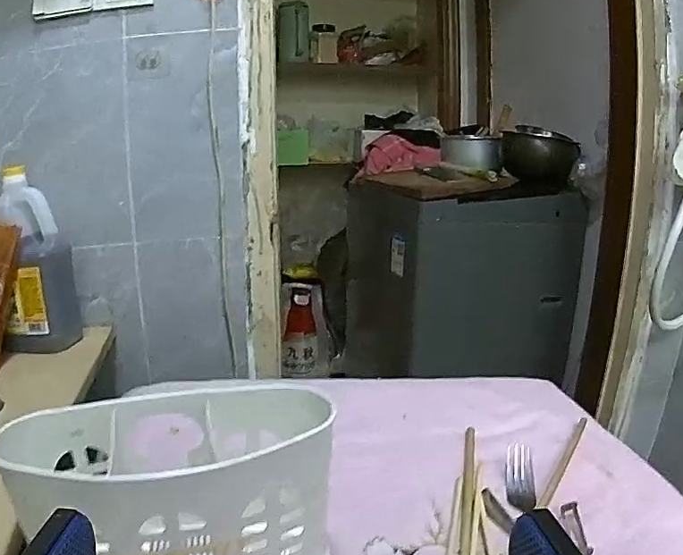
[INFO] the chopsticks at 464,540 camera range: 34.7 centimetres
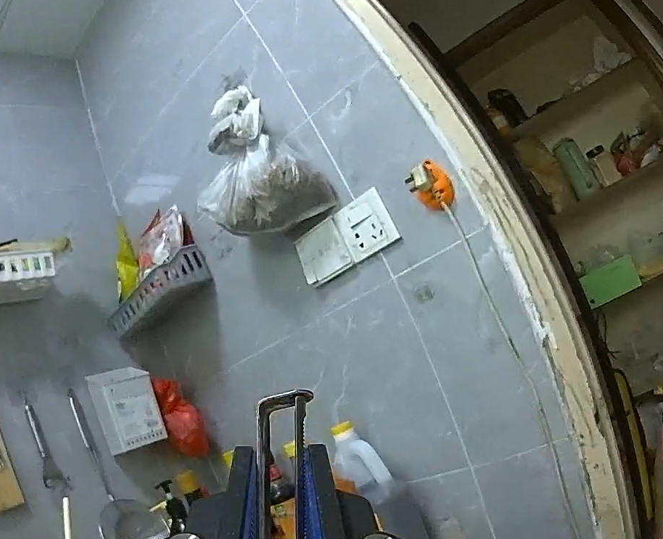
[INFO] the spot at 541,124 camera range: 163.9 centimetres
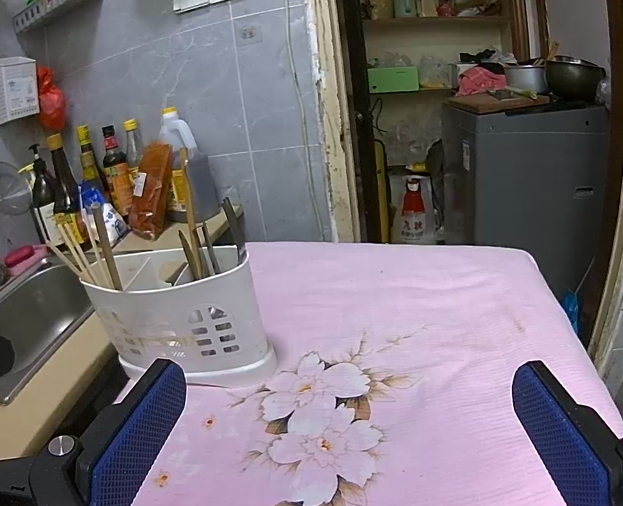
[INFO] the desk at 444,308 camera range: 42.8 centimetres
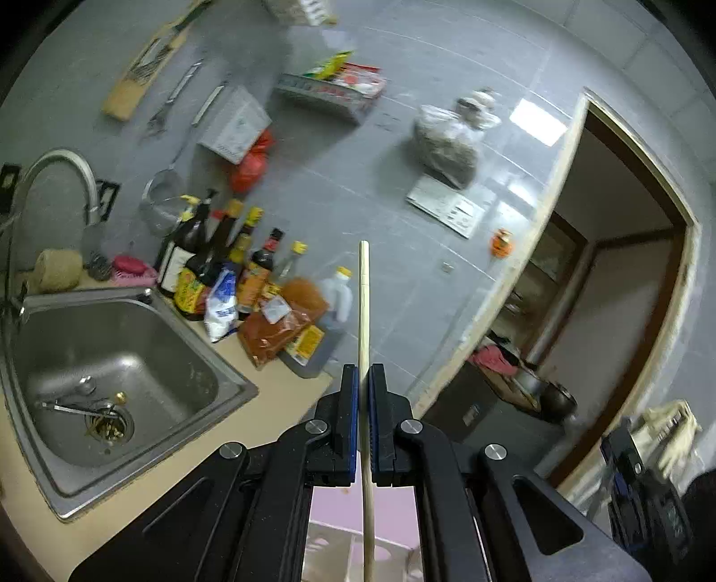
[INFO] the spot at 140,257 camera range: 48.7 centimetres
